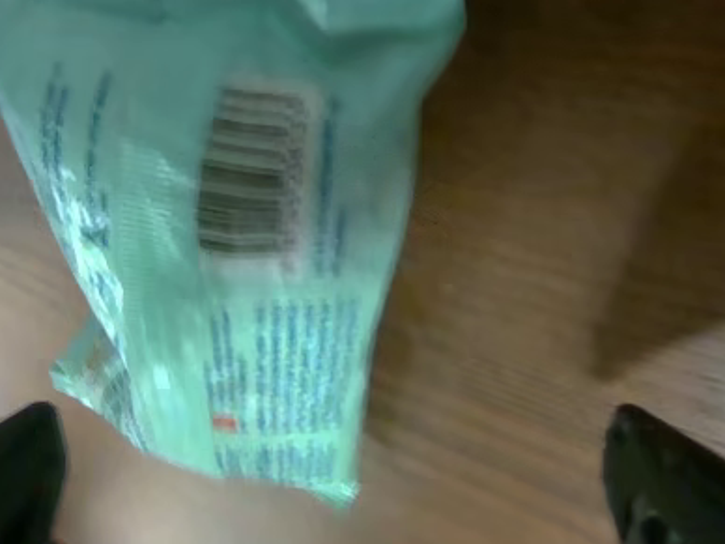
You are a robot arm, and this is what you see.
fingertip distance (the teal packet) ... 0.06 m.
